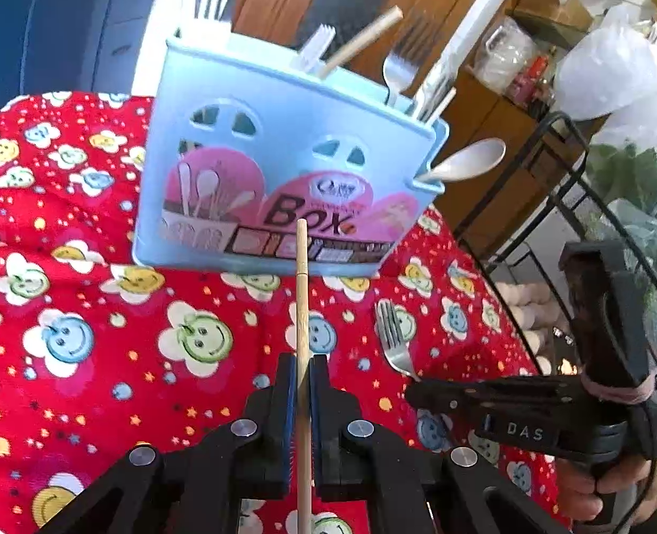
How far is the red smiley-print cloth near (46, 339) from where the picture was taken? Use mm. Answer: 114 millimetres.
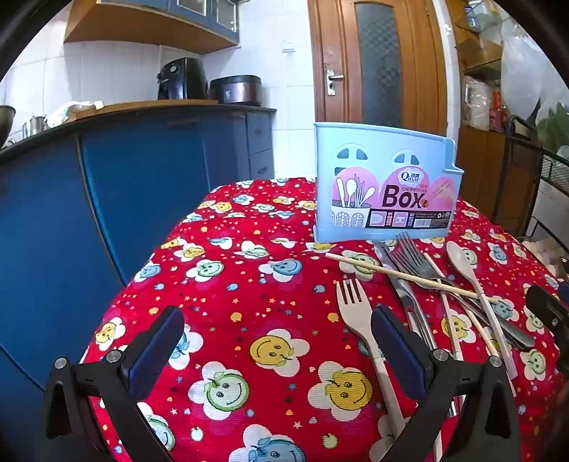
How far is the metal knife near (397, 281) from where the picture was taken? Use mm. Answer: 176 millimetres.
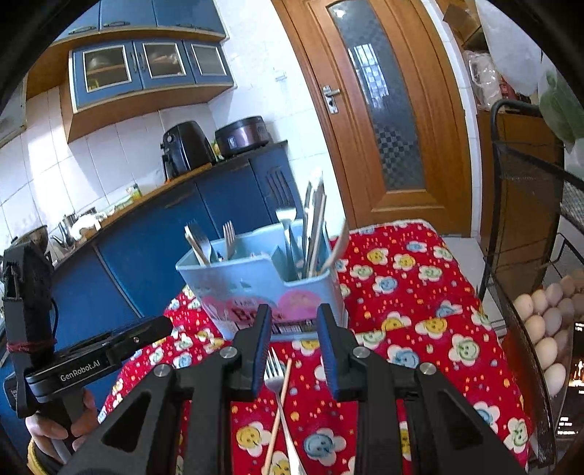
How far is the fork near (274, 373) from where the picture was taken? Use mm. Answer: 236 millimetres.
